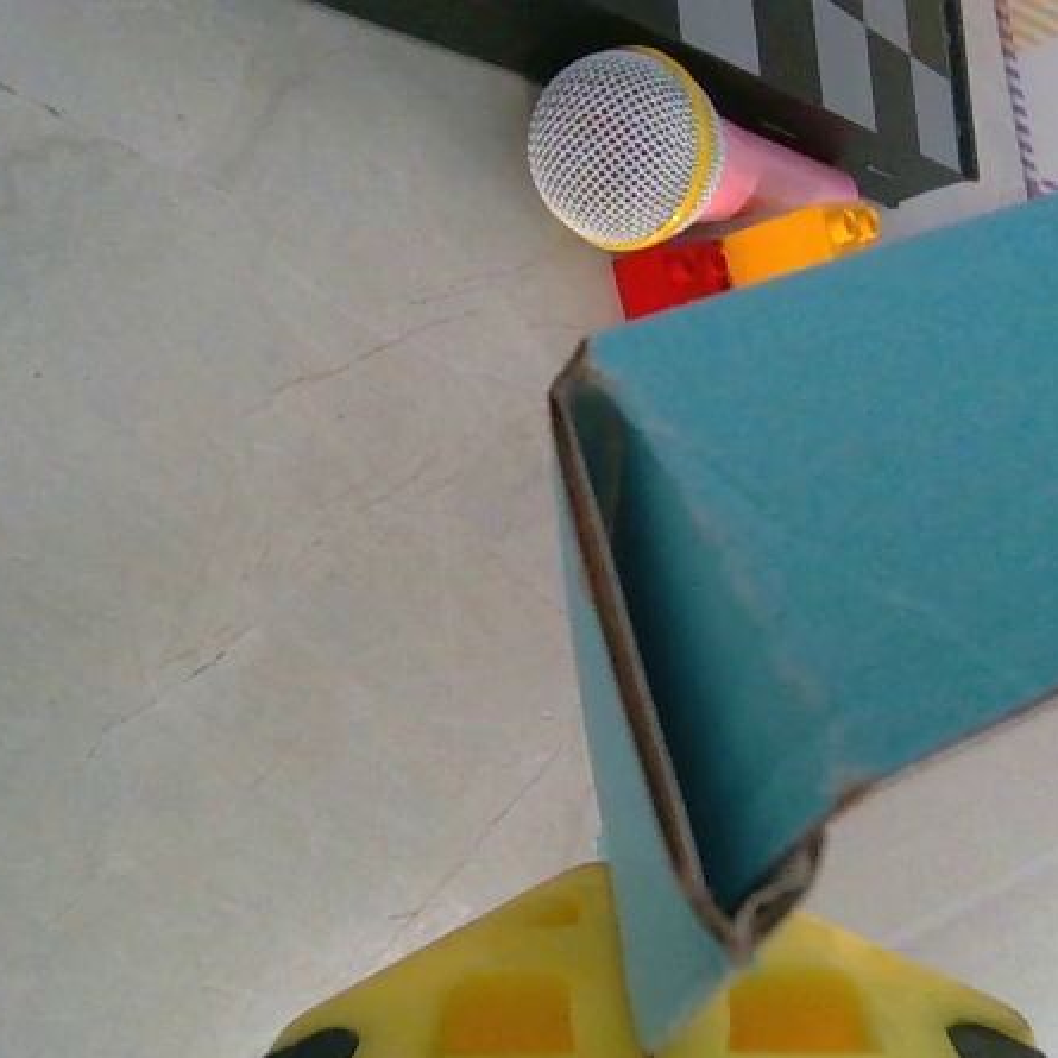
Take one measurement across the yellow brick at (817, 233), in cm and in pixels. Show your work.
Physical span ≈ 4.9 cm
Edges: (728, 263), (877, 214)
Span in the image = √((877 - 728)² + (263 - 214)²) = 157 px
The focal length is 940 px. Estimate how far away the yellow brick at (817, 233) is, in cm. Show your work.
Depth = focal length · physical span / span in the image = 940 · 4.9 / 157 = 29.3 cm
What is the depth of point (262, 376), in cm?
20.4
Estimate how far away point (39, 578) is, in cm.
16.9
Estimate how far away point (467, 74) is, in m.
0.252
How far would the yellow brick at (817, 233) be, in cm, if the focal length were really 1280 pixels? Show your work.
Depth = focal length · physical span / span in the image = 1280 · 4.9 / 157 = 39.9 cm
